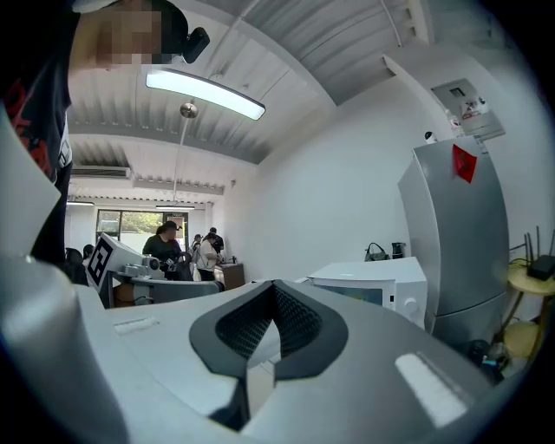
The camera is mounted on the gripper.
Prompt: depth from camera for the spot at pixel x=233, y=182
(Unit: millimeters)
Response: 3136

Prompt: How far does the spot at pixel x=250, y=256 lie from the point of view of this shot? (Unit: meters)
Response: 2.46

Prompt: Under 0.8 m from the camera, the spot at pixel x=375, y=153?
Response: no

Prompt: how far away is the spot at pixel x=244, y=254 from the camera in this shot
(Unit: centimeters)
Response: 263

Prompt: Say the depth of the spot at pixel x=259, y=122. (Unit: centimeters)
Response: 170

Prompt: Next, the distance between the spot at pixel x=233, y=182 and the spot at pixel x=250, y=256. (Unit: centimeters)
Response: 184

